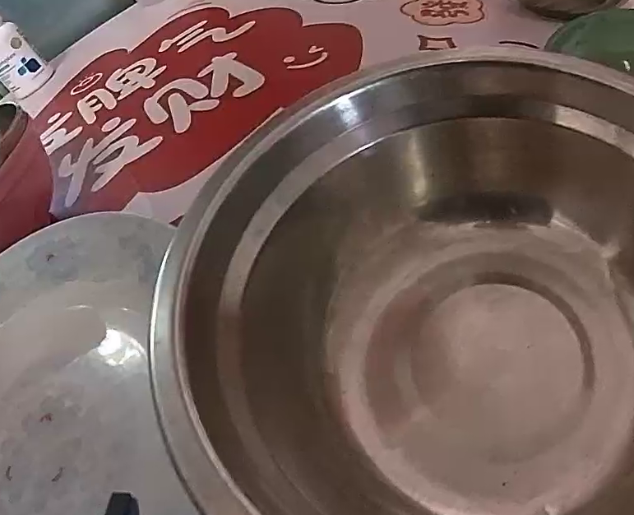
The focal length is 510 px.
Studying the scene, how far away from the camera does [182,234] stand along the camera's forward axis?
122mm

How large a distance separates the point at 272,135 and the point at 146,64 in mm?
281

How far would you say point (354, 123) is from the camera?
146 mm

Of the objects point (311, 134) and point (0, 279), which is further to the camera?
point (0, 279)

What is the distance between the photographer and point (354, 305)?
5.68 inches

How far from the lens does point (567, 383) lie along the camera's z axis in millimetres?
122

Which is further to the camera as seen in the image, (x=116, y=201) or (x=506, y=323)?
(x=116, y=201)

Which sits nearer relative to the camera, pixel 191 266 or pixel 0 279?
pixel 191 266

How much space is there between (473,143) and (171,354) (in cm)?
10.6

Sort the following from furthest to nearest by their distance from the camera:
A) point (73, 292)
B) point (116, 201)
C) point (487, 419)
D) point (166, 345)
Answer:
point (116, 201) > point (73, 292) > point (487, 419) > point (166, 345)

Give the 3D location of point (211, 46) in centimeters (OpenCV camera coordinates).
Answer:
(-6.7, -15.7, 34.1)

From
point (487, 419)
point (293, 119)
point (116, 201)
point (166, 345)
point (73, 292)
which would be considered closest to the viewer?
point (166, 345)

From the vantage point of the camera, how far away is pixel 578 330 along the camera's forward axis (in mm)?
130

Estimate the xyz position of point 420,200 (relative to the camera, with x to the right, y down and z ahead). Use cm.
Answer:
(3.2, -1.8, 15.1)

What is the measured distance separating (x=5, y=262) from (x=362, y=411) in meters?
0.163

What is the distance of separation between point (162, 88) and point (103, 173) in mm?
87

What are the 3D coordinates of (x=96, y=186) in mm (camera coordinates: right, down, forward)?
(-119, -44, 260)

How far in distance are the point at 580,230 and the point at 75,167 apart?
27.8cm

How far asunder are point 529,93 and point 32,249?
0.194 m

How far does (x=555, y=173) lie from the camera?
0.138m

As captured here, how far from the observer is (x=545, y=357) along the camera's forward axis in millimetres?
128

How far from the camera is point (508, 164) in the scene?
0.470ft

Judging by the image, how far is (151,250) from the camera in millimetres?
168
